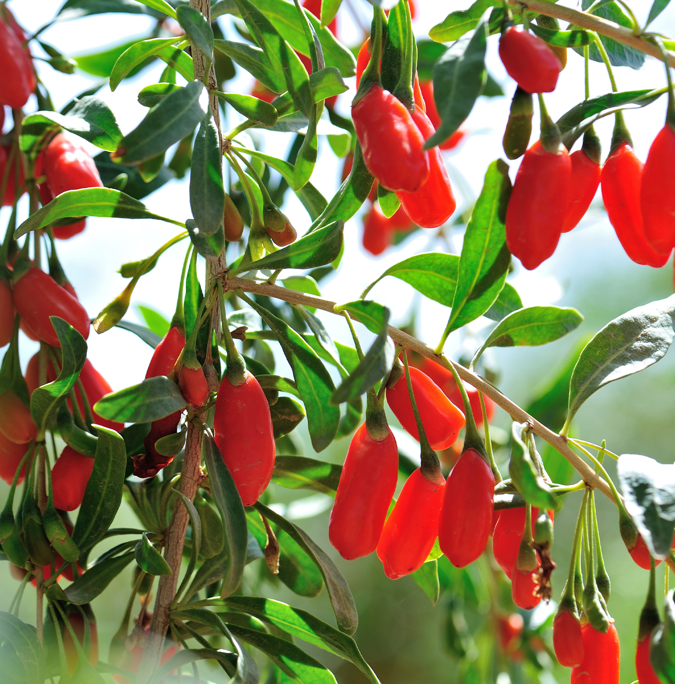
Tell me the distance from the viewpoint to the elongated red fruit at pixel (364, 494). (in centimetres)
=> approx. 14.2 cm
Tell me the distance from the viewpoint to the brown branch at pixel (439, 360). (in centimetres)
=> approx. 15.3 cm
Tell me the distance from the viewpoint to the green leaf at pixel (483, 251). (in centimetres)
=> approx. 14.9 cm
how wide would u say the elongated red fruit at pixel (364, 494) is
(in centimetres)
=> approx. 0.7 cm
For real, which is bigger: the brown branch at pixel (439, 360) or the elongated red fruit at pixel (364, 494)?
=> the brown branch
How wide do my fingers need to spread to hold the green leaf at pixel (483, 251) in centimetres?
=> approx. 0.7 cm
